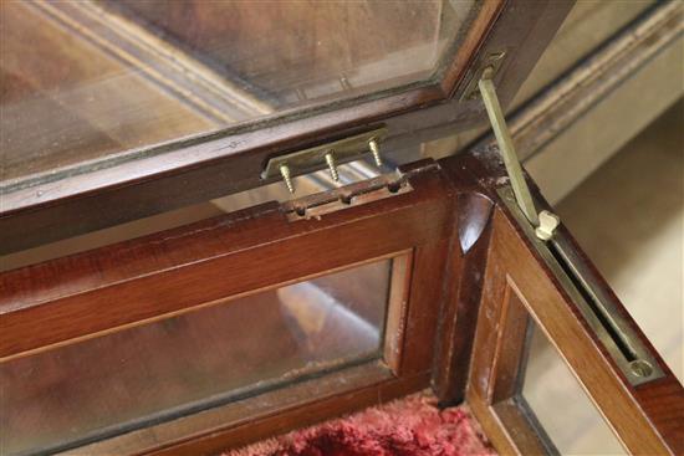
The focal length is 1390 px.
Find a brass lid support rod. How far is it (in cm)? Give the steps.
Position in the image: (506, 147)
Endpoints: (483, 71), (535, 226)
Span in the image = √((535 − 483)² + (226 − 71)²) = 163 px
Physical span ≈ 9.0 cm
Distance from the camera = focal length × physical span / span in the image = 1390 × 9.0 / 163 = 76.7 cm
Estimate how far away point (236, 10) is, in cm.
75.8
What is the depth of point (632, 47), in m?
0.96
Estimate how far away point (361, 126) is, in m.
0.77
